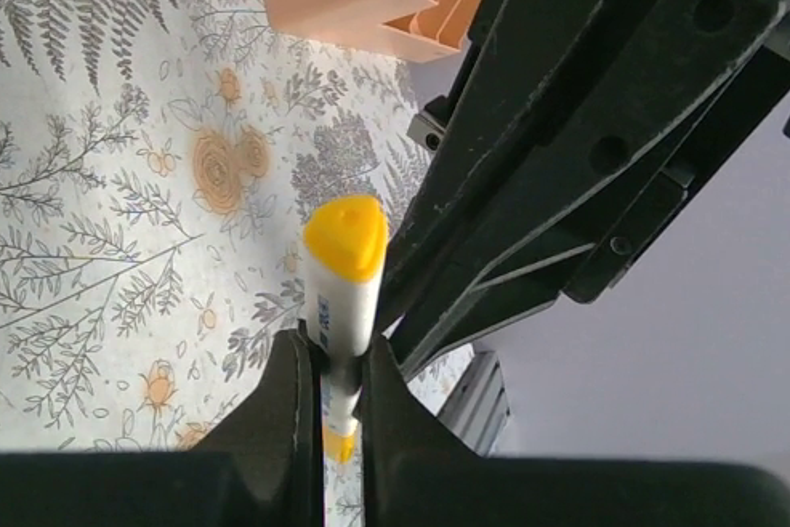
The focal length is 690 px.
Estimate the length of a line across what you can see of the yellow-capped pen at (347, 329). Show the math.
Actual size ≈ 1.2 cm
Edges: (308, 329), (372, 329)
Size in pixels = 372 − 308 = 64 px
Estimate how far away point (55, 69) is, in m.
0.267
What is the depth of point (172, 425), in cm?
29.4
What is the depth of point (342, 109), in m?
0.516
